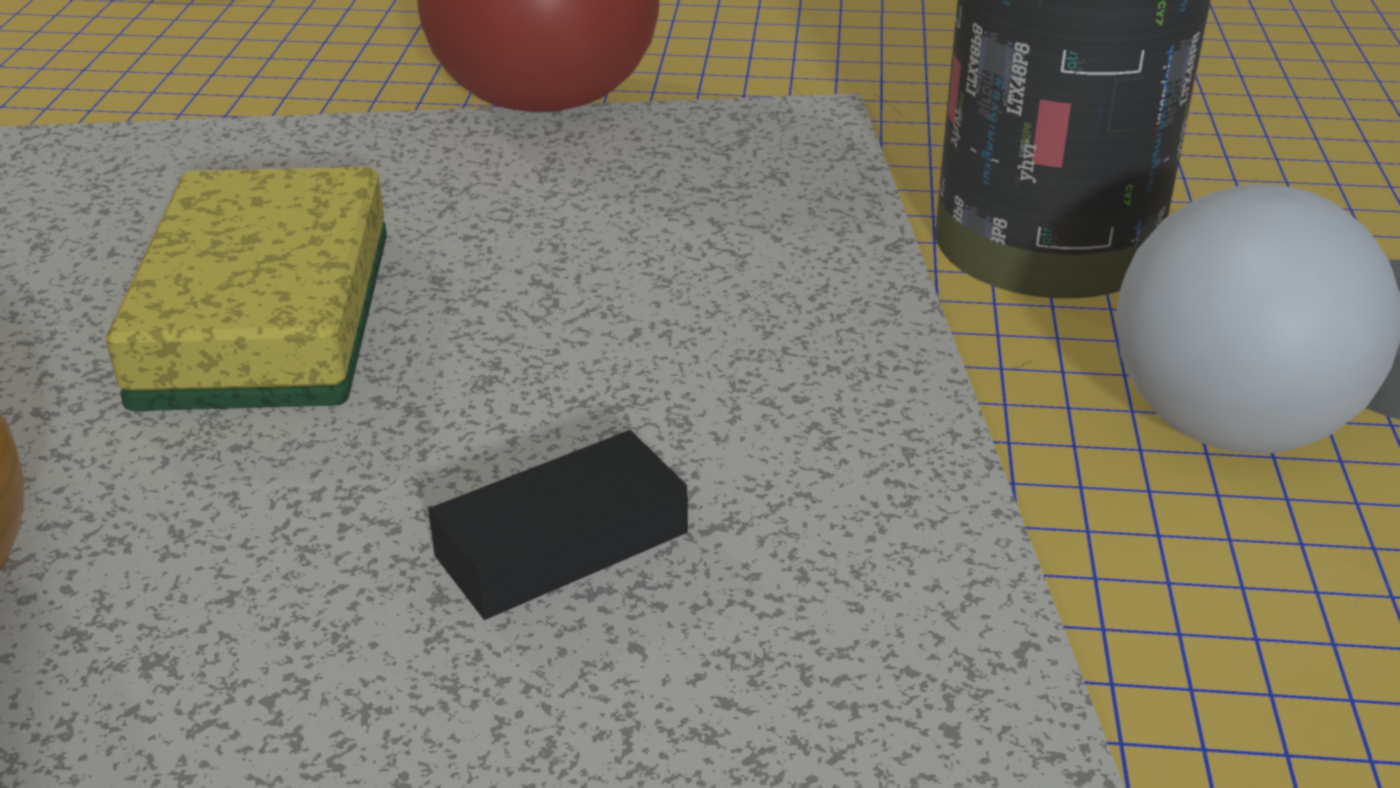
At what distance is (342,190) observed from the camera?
0.46 metres

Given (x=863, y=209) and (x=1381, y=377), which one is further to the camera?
(x=863, y=209)

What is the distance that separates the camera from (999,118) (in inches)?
17.20

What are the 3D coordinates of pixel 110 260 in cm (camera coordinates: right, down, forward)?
(-17.9, -4.1, 47.6)

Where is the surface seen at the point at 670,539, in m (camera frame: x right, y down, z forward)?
(-0.007, 0.034, 0.371)

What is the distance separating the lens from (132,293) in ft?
1.36

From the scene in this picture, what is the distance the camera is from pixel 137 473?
392 millimetres

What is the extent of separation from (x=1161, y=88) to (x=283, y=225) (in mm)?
247

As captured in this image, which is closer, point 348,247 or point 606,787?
point 606,787

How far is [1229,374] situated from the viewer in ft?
1.19

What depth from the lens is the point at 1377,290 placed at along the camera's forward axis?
36.3 centimetres

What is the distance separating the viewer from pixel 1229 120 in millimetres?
555

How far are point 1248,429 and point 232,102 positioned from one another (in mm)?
377

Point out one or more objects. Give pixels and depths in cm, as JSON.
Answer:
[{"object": "block", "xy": [558, 522], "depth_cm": 35.4}]

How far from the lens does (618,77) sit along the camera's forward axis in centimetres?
53.7

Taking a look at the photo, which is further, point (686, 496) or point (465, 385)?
point (465, 385)

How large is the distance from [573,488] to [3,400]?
0.17 meters

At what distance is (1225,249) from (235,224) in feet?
0.88
